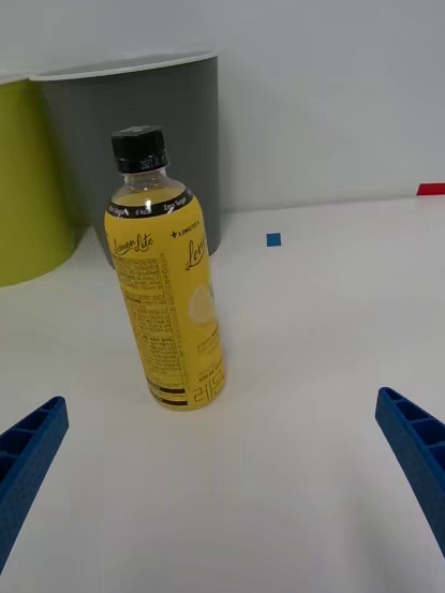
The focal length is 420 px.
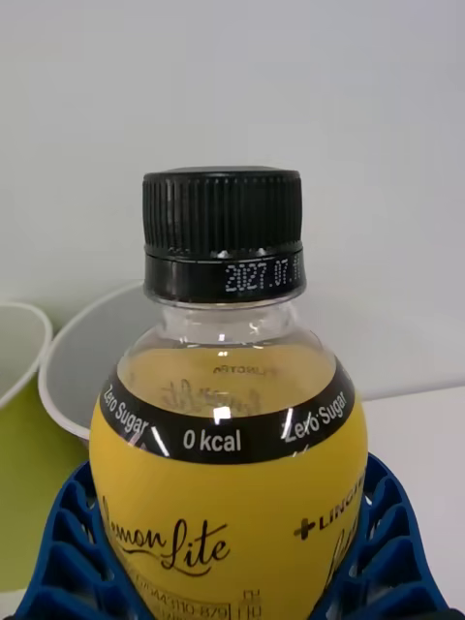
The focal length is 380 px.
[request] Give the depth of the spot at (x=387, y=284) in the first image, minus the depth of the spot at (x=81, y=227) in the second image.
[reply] 9.2 cm
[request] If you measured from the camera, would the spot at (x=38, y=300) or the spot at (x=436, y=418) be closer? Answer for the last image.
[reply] the spot at (x=38, y=300)
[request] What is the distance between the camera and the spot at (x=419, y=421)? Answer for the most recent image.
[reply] 47.2 cm
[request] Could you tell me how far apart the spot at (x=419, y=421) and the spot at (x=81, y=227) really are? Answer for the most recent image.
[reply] 44.8 cm
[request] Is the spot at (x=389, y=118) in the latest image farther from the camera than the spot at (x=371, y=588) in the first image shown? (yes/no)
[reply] yes
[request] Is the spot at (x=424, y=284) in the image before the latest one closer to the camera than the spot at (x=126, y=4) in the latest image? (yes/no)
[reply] no
